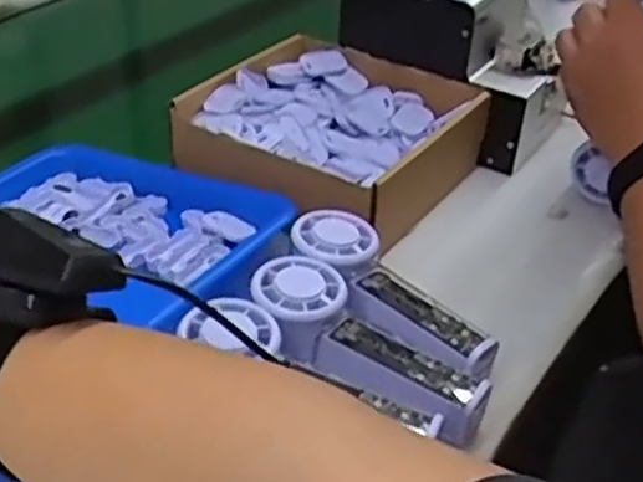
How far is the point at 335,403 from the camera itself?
0.975 feet

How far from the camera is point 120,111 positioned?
127.1 centimetres

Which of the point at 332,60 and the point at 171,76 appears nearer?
the point at 332,60

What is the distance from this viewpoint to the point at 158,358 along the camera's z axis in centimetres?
31.5

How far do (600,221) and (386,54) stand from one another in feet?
0.78

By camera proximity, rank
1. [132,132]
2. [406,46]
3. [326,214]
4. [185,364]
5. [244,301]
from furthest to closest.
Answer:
1. [132,132]
2. [406,46]
3. [326,214]
4. [244,301]
5. [185,364]

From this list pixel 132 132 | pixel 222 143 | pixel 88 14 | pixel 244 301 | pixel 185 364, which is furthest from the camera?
pixel 132 132

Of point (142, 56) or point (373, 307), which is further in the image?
point (142, 56)

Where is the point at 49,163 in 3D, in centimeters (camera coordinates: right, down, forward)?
(-22.8, -6.5, 71.2)

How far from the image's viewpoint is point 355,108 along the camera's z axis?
75.0 cm

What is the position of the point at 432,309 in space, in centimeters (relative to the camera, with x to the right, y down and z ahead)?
(6.9, 4.3, 53.3)

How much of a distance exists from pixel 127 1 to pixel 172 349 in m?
0.97

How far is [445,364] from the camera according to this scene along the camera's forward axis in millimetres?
499

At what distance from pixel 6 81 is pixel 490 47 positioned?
1.927ft

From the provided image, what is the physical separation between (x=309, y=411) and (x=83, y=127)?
102.1 cm

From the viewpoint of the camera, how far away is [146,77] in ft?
4.20

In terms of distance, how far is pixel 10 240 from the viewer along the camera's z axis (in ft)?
1.14

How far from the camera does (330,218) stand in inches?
22.74

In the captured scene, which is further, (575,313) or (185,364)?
(575,313)

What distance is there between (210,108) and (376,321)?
26.0 centimetres

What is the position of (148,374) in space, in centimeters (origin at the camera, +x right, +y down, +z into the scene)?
(-6.2, 4.8, 30.8)

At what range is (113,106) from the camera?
1.26 metres

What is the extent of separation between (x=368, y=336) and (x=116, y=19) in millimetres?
844
